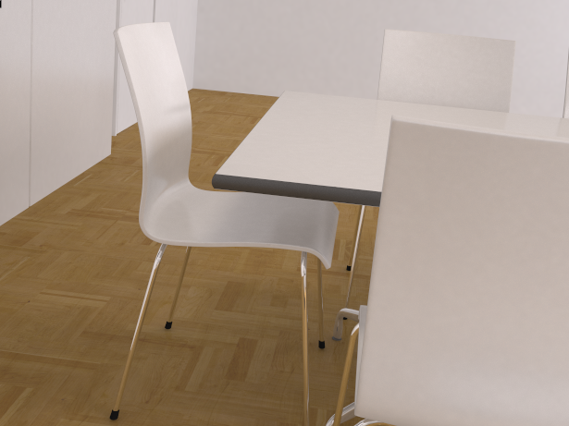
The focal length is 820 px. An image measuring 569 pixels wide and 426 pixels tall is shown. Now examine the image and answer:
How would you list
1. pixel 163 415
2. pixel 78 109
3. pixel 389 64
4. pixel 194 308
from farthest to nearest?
pixel 78 109 → pixel 389 64 → pixel 194 308 → pixel 163 415

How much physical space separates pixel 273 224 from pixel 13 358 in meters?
0.84

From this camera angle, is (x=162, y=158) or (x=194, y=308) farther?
(x=194, y=308)

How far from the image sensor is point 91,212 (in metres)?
3.62

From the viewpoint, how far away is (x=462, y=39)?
117 inches

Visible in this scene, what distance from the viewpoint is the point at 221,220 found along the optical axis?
6.83 ft

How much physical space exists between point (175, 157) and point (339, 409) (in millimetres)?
887

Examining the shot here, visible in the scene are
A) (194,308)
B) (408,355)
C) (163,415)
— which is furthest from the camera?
(194,308)

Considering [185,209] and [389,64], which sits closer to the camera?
[185,209]

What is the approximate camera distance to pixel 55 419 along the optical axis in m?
2.00

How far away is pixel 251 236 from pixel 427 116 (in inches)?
28.9

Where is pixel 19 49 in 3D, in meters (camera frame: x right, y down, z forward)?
(-1.08, -0.67, 3.31)

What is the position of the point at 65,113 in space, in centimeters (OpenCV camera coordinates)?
(-105, -48, 391)

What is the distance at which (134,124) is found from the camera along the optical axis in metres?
5.65

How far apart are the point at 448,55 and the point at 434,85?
0.40 ft

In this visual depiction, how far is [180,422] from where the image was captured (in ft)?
6.69

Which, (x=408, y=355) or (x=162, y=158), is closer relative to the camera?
(x=408, y=355)

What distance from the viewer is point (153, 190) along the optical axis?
209 cm

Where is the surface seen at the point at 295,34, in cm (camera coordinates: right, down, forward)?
(10, -161, 732)

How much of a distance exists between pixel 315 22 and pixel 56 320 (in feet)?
17.2

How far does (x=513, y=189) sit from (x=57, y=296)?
2.00 m

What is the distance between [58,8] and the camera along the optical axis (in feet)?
12.0

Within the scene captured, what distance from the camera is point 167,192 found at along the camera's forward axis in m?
2.23
